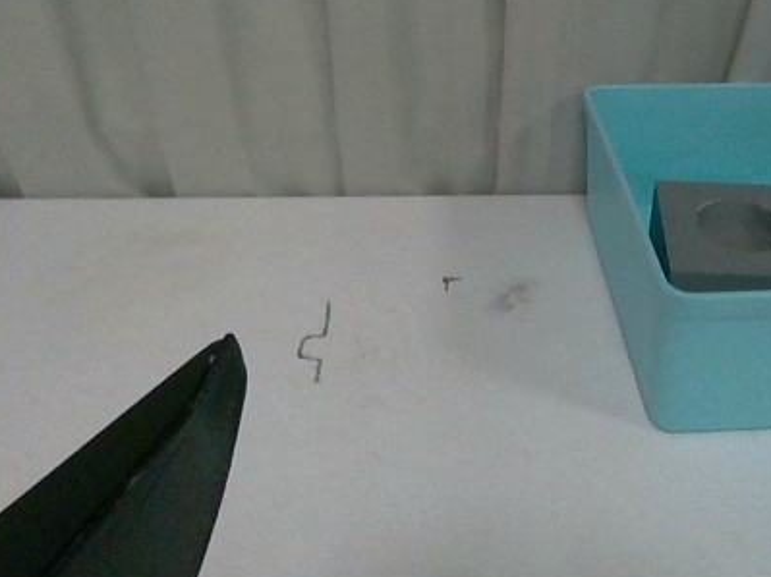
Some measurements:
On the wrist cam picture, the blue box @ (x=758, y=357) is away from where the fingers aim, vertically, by 19cm down.
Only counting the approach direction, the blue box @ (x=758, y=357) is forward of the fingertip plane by 21cm.
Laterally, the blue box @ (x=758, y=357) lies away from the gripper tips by 13cm right.
